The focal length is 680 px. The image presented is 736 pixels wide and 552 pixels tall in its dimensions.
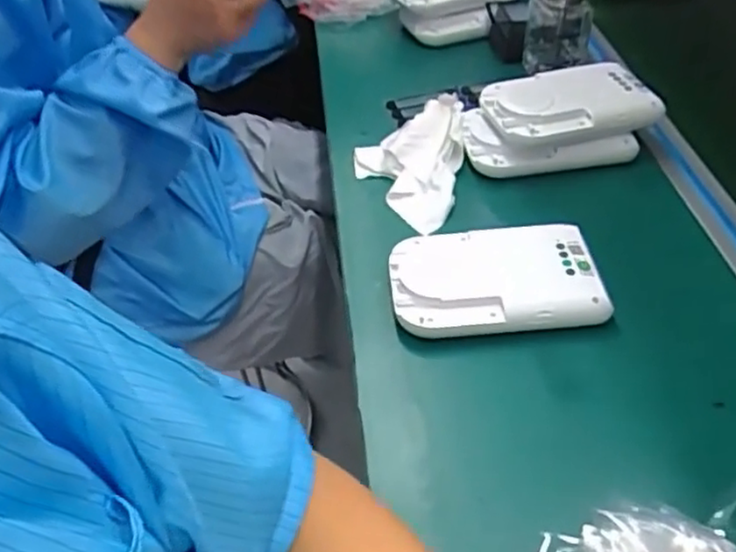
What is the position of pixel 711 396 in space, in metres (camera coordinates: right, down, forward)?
(0.223, 0.078, 0.434)

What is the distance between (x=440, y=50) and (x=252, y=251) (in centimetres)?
33.2

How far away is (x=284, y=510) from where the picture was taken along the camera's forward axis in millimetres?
270

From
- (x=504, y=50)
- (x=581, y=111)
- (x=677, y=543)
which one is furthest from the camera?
(x=504, y=50)

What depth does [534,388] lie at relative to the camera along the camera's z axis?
0.46m

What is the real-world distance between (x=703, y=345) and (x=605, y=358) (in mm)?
64

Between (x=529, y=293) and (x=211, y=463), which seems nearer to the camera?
(x=211, y=463)

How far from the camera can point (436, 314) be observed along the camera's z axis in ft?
1.57

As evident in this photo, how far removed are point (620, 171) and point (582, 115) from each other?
67 millimetres

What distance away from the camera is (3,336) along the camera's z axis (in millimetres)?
182

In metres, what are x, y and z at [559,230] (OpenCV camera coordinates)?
(0.149, -0.036, 0.520)

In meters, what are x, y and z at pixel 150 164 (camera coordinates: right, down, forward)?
(-0.198, -0.102, 0.627)

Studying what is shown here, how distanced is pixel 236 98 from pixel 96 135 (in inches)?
24.45

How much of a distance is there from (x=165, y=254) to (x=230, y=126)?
0.754 feet

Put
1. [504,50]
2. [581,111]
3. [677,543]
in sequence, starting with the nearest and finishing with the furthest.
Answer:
1. [677,543]
2. [581,111]
3. [504,50]

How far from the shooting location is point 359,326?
493 millimetres

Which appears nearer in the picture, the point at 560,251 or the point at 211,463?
the point at 211,463

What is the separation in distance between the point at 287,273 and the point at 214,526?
24.09 inches

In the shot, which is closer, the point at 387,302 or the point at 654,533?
the point at 654,533

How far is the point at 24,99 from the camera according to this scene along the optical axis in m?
0.57

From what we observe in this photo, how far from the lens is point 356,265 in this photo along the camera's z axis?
1.752 ft

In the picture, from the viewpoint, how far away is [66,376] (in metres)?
0.20

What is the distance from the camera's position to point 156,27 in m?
0.67
